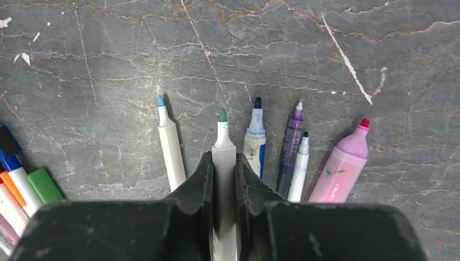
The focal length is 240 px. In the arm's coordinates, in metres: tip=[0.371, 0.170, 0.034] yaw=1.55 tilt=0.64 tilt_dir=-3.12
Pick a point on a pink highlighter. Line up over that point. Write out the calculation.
Pink highlighter: pixel (345, 163)
Where the gripper would land: (227, 145)
Offset right in the image ≈ 0.080 m
Offset up in the image ≈ -0.007 m
Image right, in the arm's axes = (cos(yaw), sin(yaw)) = (cos(1.55), sin(1.55)) = (0.021, 1.000)
Image up, in the arm's axes = (-sin(yaw), cos(yaw)) = (-1.000, 0.021)
Move = offset right * image right + offset up * image up = 0.080 * (0.021, 1.000) + (-0.007) * (-1.000, 0.021) = (0.009, 0.080) m
Goal = tip + move = (0.371, 0.170) + (0.009, 0.080) = (0.380, 0.250) m
Distance to move = sqrt(0.009^2 + 0.080^2) = 0.081 m
Lined up to begin with (within 0.02 m)? 0.081 >= 0.02, so no
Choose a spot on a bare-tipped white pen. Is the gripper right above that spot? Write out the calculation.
Bare-tipped white pen: pixel (166, 126)
Where the gripper would land: (227, 145)
Offset right in the image ≈ -0.042 m
Offset up in the image ≈ 0.016 m
Image right, in the arm's axes = (cos(yaw), sin(yaw)) = (cos(1.55), sin(1.55)) = (0.021, 1.000)
Image up, in the arm's axes = (-sin(yaw), cos(yaw)) = (-1.000, 0.021)
Move = offset right * image right + offset up * image up = -0.042 * (0.021, 1.000) + 0.016 * (-1.000, 0.021) = (-0.017, -0.042) m
Goal = tip + move = (0.371, 0.170) + (-0.017, -0.042) = (0.354, 0.128) m
Distance to move = sqrt((-0.017)^2 + (-0.042)^2) = 0.045 m
Lined up (within 0.02 m)? 0.045 >= 0.02, so no
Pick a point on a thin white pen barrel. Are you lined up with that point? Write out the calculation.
Thin white pen barrel: pixel (294, 195)
Where the gripper would land: (227, 145)
Offset right in the image ≈ 0.050 m
Offset up in the image ≈ -0.036 m
Image right, in the arm's axes = (cos(yaw), sin(yaw)) = (cos(1.55), sin(1.55)) = (0.021, 1.000)
Image up, in the arm's axes = (-sin(yaw), cos(yaw)) = (-1.000, 0.021)
Move = offset right * image right + offset up * image up = 0.050 * (0.021, 1.000) + (-0.036) * (-1.000, 0.021) = (0.037, 0.049) m
Goal = tip + move = (0.371, 0.170) + (0.037, 0.049) = (0.408, 0.219) m
Distance to move = sqrt(0.037^2 + 0.049^2) = 0.061 m
Lined up (within 0.02 m)? 0.061 >= 0.02, so no
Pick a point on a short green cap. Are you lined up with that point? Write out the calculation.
Short green cap: pixel (40, 180)
Where the gripper would land: (227, 145)
Offset right in the image ≈ -0.144 m
Offset up in the image ≈ -0.028 m
Image right, in the arm's axes = (cos(yaw), sin(yaw)) = (cos(1.55), sin(1.55)) = (0.021, 1.000)
Image up, in the arm's axes = (-sin(yaw), cos(yaw)) = (-1.000, 0.021)
Move = offset right * image right + offset up * image up = -0.144 * (0.021, 1.000) + (-0.028) * (-1.000, 0.021) = (0.025, -0.145) m
Goal = tip + move = (0.371, 0.170) + (0.025, -0.145) = (0.396, 0.025) m
Distance to move = sqrt(0.025^2 + (-0.145)^2) = 0.147 m
Lined up (within 0.02 m)? 0.147 >= 0.02, so no
